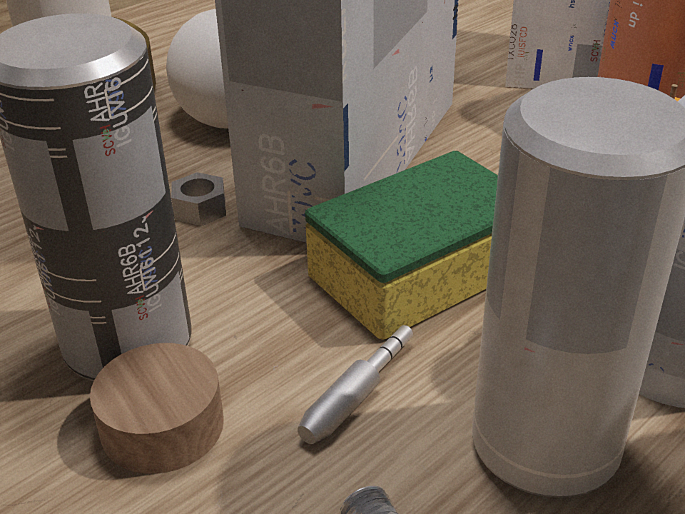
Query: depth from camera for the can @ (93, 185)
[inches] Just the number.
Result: 11.4
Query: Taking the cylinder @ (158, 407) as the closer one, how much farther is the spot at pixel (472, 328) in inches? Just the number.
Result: 2.4
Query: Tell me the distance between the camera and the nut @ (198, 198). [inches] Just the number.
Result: 16.9
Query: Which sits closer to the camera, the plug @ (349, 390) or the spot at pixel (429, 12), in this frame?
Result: plug @ (349, 390)
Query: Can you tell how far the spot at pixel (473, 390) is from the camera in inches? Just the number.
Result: 13.5
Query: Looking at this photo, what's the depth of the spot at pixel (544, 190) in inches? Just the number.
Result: 9.1
